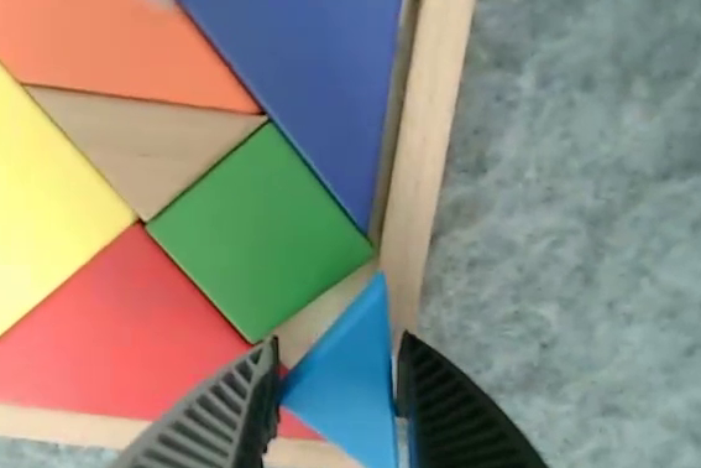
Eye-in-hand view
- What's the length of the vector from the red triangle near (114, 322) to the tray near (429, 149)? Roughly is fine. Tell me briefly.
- Best guess: 8 centimetres.
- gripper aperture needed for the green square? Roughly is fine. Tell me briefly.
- Around 4 centimetres across.
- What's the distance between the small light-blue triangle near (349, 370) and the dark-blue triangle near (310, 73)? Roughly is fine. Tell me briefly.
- About 6 centimetres.
